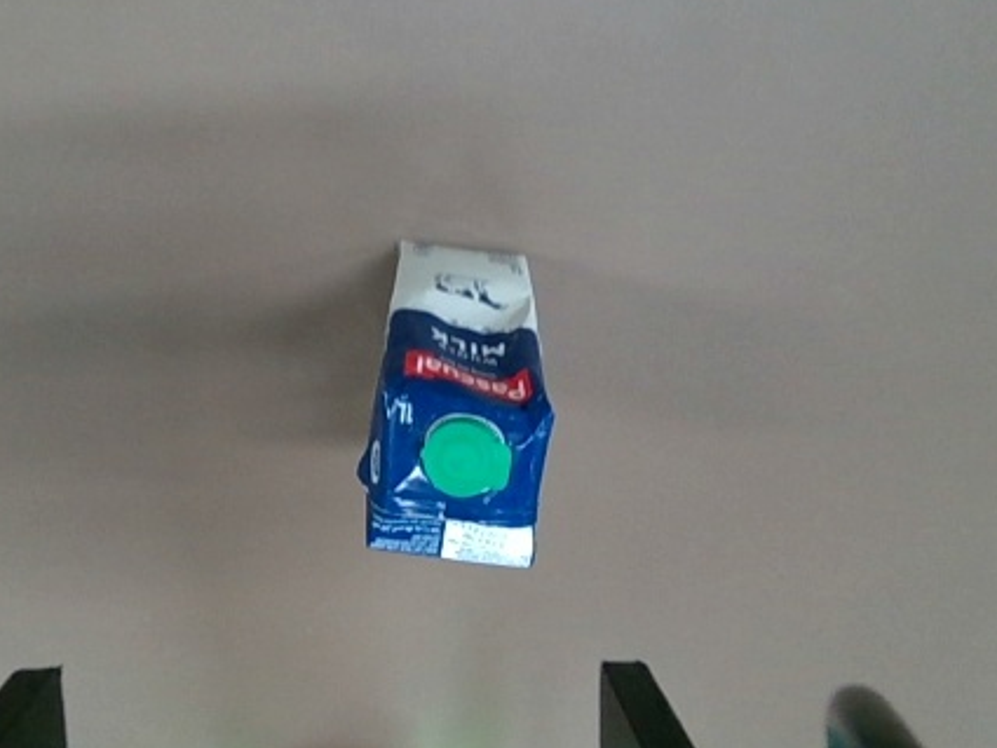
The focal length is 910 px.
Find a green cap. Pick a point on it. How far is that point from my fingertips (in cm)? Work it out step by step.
Where the fingertips would meet: pixel (332, 678), depth ≈ 16.4 cm
Green cap: pixel (468, 456), depth ≈ 35.7 cm
Ahead = object depth - fingertip depth = 35.7 - 16.4 = 19.3 cm
Right of the fingertips ≈ 4.0 cm
Down from the fingertips ≈ -1.7 cm
Straight-line distance = √(ahead² + right² + down²) = √(19.3² + 4.0² + (-1.7)²) = 19.8 cm
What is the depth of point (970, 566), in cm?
60.8
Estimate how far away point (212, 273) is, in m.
0.544
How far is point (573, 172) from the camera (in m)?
0.517
